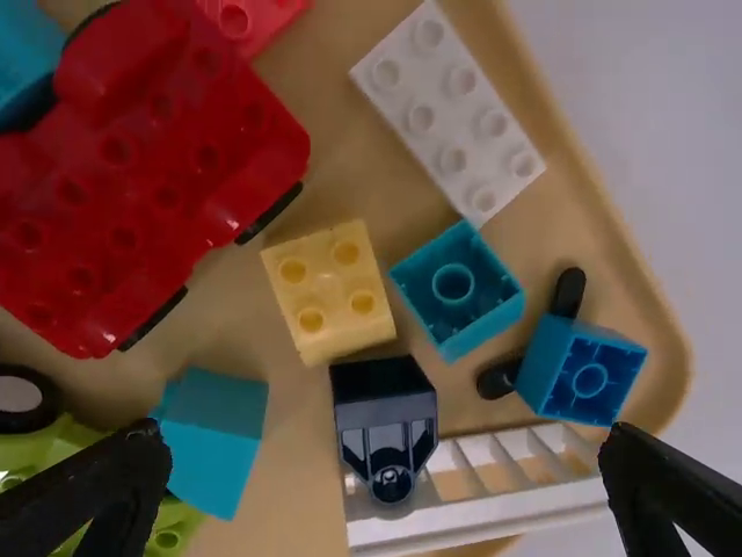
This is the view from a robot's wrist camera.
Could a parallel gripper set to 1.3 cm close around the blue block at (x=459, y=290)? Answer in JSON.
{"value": false}
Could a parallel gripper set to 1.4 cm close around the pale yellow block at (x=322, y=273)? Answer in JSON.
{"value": false}
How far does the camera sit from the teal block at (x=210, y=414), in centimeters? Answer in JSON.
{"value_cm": 14.2}
